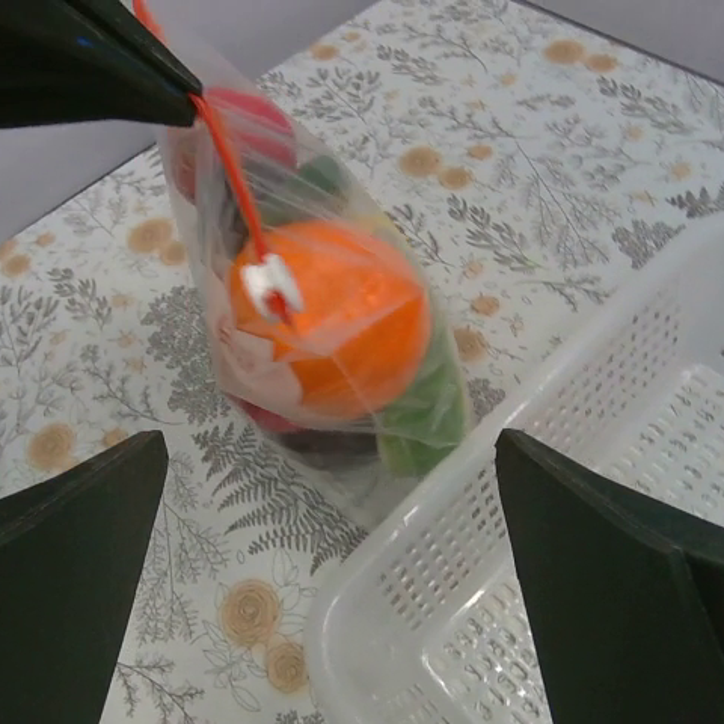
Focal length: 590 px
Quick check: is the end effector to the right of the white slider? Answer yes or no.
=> Yes.
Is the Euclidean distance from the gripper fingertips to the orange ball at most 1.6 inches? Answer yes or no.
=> No.
